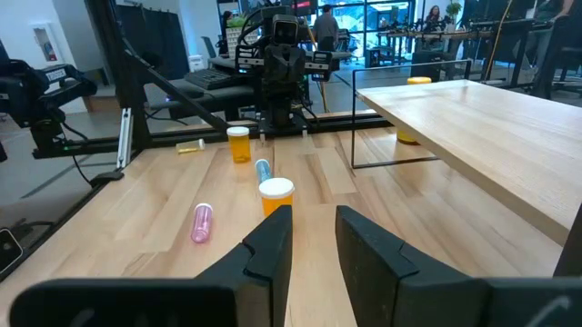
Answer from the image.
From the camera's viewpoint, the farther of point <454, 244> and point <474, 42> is point <474, 42>.
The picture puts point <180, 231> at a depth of 42.0 cm.
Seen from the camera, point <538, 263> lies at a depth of 31.8 cm.
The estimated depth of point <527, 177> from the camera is 20.0 cm.
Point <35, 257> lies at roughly 39.0 cm from the camera.
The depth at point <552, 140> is 25.2 cm.
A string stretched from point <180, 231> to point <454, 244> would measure 36.1 cm.
